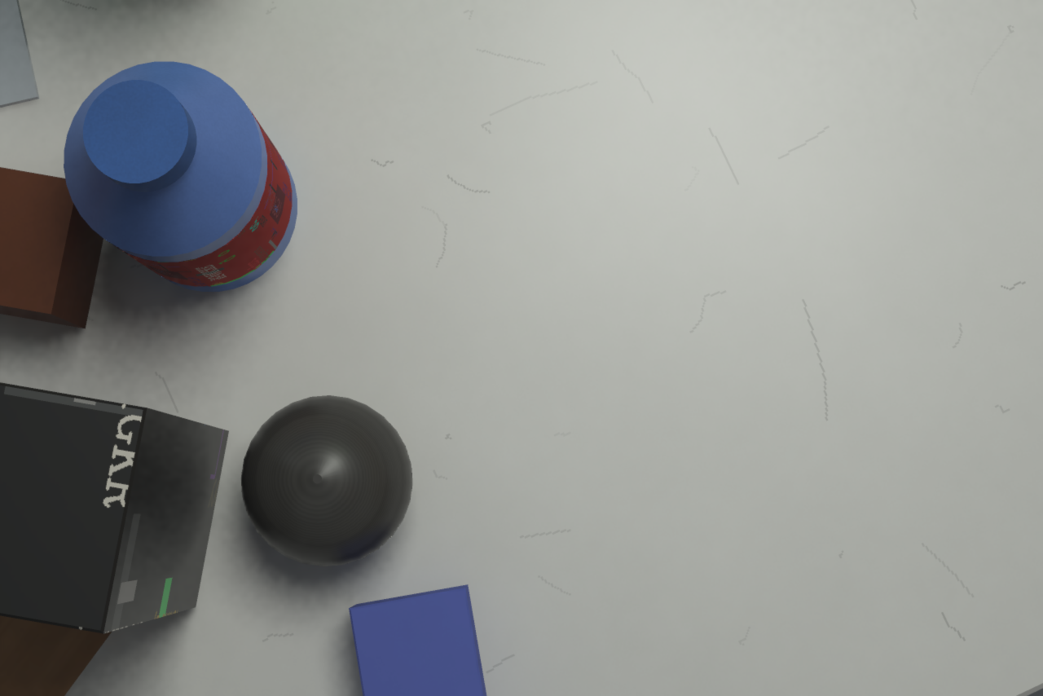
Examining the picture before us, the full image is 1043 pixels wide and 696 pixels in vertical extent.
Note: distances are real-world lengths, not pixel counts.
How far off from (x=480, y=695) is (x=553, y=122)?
202 millimetres

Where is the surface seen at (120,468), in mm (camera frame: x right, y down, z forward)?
(-109, 33, 472)

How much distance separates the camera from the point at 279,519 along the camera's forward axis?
1.821 feet

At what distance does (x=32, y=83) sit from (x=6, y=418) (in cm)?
18.6

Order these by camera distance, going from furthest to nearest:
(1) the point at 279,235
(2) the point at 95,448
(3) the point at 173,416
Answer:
(1) the point at 279,235
(3) the point at 173,416
(2) the point at 95,448

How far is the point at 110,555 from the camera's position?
470 millimetres

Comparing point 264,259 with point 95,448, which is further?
point 264,259

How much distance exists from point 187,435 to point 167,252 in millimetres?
57

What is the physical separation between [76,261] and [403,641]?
0.554 feet

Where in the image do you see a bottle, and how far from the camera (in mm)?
[180, 176], 505 mm

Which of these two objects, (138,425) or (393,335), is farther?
(393,335)

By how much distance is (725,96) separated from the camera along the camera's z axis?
61.9 cm

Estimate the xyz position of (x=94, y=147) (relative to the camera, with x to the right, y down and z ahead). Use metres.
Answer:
(-0.121, -0.057, 0.493)

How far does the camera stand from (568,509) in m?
0.60

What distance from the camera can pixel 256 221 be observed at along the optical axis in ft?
1.80

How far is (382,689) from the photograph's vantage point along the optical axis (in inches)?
22.49

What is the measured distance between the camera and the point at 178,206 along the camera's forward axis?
514mm

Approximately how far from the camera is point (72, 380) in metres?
0.61
